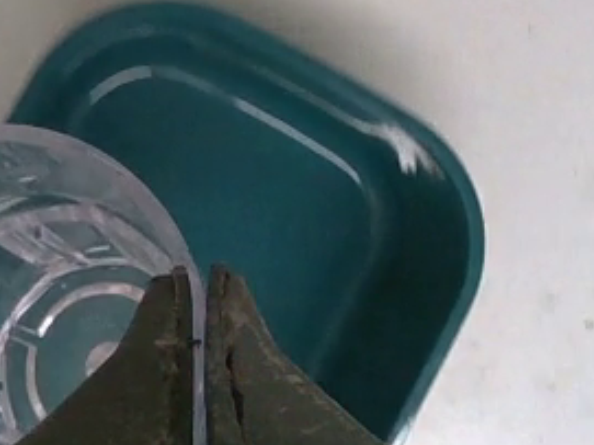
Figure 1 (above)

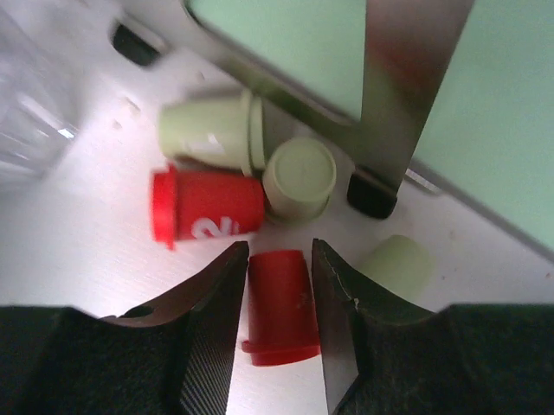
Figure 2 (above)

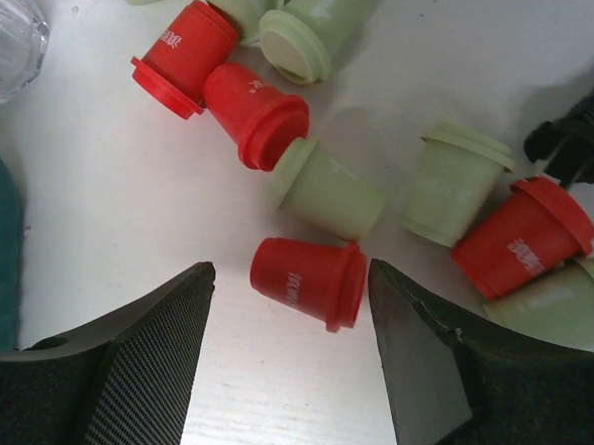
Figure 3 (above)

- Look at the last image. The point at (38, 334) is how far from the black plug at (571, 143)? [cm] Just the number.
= 25.5
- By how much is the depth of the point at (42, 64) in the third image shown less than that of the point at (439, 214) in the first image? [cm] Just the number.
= 11.2
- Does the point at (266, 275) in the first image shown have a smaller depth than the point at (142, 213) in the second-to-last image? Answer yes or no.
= no
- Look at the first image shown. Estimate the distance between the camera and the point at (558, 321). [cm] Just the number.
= 38.2
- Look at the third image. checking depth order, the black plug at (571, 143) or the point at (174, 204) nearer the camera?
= black plug at (571, 143)
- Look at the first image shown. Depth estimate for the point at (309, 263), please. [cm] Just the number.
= 35.2
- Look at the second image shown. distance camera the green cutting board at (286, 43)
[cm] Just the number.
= 10.6
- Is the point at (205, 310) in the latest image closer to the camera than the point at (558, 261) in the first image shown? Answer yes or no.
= yes
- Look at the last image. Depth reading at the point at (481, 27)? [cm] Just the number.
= 17.3
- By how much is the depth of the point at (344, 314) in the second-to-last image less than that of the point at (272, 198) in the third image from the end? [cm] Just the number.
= 27.5
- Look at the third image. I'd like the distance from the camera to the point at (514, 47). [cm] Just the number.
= 17.0
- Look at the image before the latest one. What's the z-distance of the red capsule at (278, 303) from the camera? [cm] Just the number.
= 12.8
